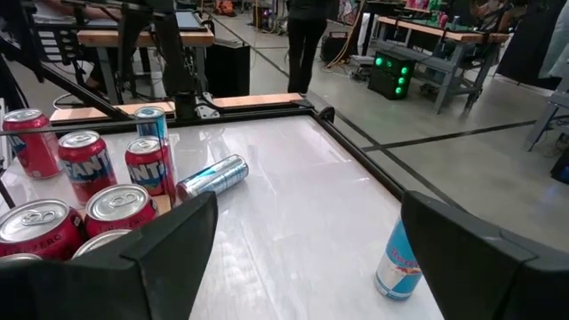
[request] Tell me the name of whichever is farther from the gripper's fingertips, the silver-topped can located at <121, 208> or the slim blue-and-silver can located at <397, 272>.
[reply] slim blue-and-silver can
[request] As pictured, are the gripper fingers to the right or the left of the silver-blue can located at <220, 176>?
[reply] right
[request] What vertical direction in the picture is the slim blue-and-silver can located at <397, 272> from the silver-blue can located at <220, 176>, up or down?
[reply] down
